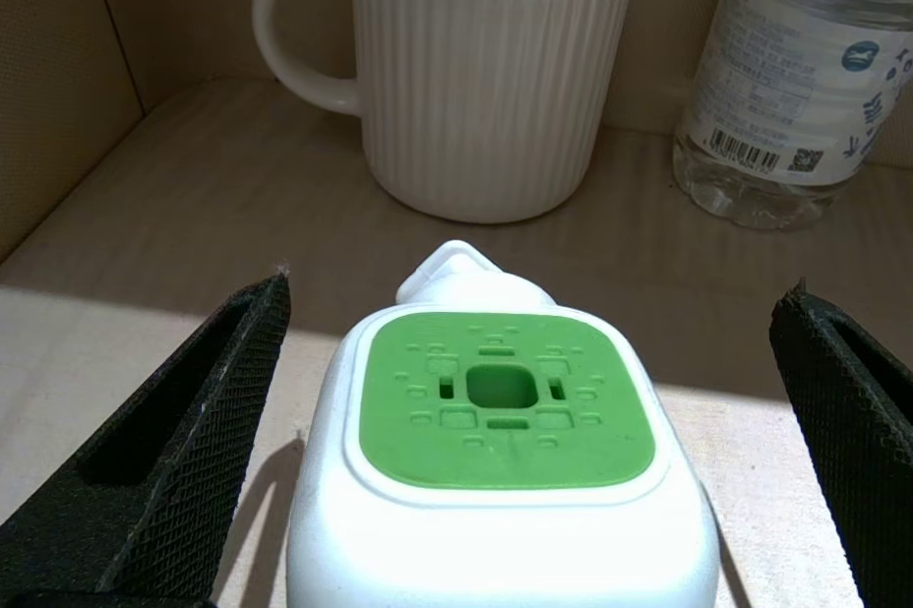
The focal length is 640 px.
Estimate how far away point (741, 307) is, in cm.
21.6
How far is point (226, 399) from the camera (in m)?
0.091
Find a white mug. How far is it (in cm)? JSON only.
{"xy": [485, 32], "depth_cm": 18.7}
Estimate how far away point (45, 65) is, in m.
0.211
